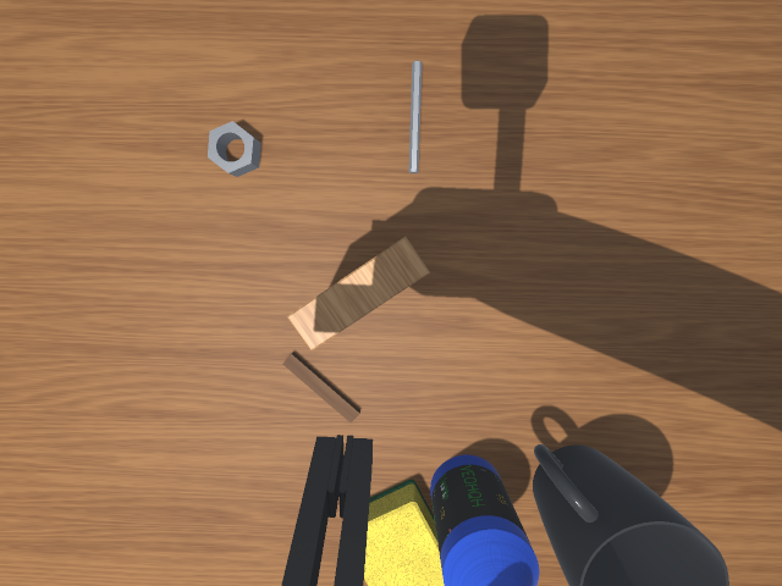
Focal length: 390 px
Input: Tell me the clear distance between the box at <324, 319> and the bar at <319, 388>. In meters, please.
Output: Roughly 0.052m
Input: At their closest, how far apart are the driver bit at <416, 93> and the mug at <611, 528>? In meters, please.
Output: Roughly 0.221m
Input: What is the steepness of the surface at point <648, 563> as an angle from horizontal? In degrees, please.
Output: Roughly 86°
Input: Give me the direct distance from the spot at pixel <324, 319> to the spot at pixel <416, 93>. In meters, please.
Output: Roughly 0.194m
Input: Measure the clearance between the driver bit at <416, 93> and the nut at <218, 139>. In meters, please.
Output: Roughly 0.114m
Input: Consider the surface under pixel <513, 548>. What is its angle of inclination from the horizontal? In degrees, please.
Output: Roughly 55°
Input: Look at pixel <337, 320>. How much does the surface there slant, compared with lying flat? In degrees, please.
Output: Roughly 0°
